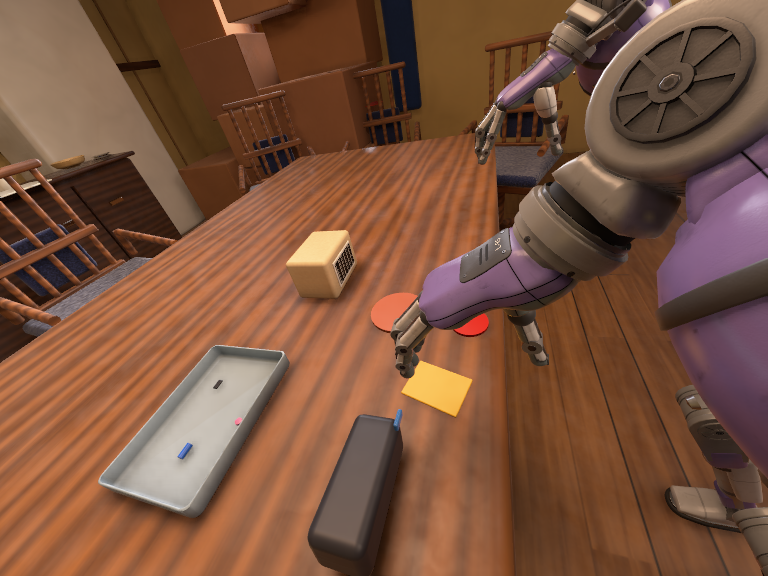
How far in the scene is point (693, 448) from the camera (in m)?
0.92

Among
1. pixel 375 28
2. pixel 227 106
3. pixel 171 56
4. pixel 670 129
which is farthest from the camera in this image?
pixel 171 56

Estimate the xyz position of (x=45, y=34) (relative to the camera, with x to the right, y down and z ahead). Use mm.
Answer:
(-2423, -1815, 2173)

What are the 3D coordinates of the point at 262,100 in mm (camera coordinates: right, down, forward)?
(-837, -1291, 2091)

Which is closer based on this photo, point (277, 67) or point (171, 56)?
point (277, 67)

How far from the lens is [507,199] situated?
245.3cm

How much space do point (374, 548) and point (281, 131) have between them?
2.65 m

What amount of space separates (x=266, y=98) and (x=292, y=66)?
84.9 cm

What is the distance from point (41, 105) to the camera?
216.0 cm

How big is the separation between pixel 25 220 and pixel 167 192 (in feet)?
4.26

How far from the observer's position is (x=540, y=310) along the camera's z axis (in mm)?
1467

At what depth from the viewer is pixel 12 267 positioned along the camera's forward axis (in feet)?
4.14

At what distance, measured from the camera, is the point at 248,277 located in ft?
2.46

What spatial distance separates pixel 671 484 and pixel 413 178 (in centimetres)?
120.9

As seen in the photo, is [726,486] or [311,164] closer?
[726,486]

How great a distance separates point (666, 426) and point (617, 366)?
0.785ft

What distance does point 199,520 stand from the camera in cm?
34.0

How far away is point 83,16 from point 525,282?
3904mm

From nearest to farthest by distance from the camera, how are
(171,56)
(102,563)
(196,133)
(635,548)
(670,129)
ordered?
(670,129), (102,563), (635,548), (171,56), (196,133)

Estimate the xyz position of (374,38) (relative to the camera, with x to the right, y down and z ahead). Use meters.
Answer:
(-0.083, -2.179, 2.651)

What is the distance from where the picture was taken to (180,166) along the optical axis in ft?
12.18

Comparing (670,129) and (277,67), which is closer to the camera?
(670,129)

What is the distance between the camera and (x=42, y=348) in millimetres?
674
